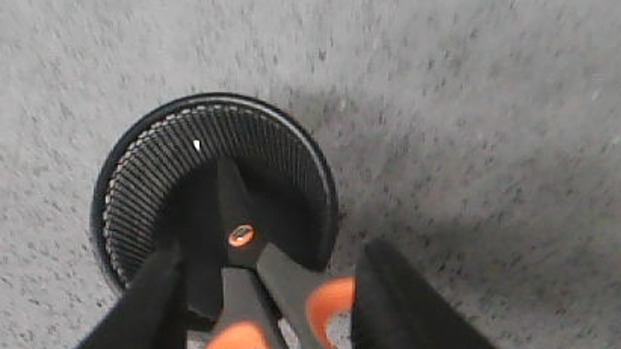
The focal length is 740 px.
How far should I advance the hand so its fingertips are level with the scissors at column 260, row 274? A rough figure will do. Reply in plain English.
Along where the gripper points, the separation between its tips and the scissors at column 260, row 274 is 0.11 metres.

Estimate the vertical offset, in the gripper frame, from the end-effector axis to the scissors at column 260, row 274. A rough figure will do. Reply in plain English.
The gripper's vertical error to the scissors at column 260, row 274, expressed in its own frame, is 0.07 metres down.

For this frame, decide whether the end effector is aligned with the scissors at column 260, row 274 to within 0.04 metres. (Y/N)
N

